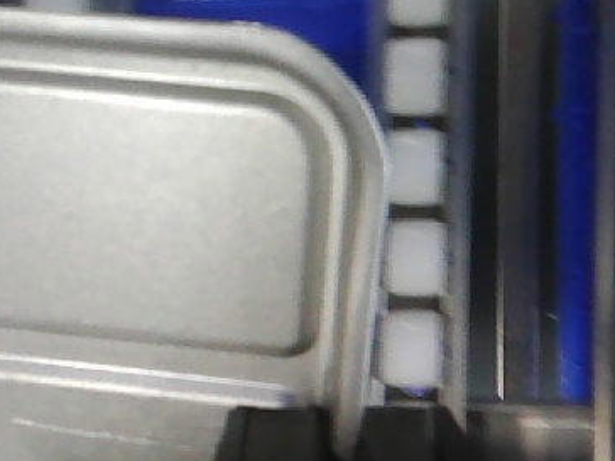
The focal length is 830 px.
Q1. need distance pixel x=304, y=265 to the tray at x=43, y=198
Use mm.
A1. About 41 mm.

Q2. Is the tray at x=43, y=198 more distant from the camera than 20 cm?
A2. Nope

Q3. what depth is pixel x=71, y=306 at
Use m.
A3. Pixel x=71, y=306 sits about 0.129 m away.

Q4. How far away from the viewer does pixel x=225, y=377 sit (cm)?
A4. Somewhere near 12.5 cm.

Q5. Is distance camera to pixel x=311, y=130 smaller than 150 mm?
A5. Yep

